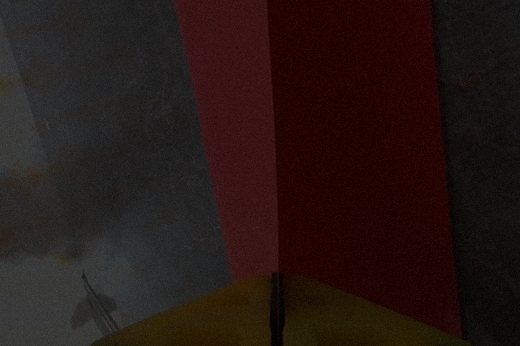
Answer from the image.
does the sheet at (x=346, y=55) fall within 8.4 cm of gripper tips Yes
